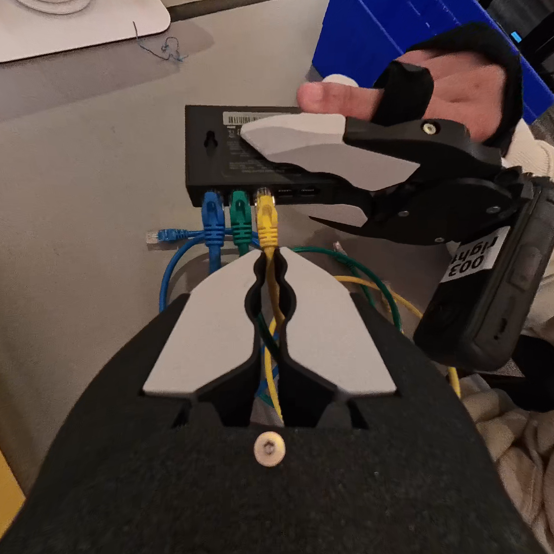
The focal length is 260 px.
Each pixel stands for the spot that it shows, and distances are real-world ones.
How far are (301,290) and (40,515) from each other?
0.080 m

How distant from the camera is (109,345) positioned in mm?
231

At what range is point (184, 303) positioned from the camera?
0.295 feet

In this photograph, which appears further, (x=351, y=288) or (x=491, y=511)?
(x=351, y=288)

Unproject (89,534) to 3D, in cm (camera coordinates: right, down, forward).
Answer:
(-2.9, 3.9, 4.0)

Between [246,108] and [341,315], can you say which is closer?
[341,315]

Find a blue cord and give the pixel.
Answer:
(212, 217)

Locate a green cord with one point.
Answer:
(240, 217)

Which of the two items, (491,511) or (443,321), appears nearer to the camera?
(491,511)

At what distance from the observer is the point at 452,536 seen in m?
0.041

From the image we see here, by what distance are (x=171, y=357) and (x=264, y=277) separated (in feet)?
0.192

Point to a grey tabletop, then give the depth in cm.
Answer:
(67, 163), 25.4 cm

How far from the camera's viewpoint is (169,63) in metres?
0.313

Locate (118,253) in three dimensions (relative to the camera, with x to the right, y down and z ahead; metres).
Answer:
(-0.157, -0.024, 0.250)

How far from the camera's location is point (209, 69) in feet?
1.076

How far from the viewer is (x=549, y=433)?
29.5 cm

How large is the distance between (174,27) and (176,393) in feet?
1.495

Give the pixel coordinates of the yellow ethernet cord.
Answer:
(267, 220)

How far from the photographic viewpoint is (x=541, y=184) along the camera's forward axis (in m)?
0.144

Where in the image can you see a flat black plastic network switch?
(232, 150)

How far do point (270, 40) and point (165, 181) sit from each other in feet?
0.931

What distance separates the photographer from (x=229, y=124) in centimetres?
14.4
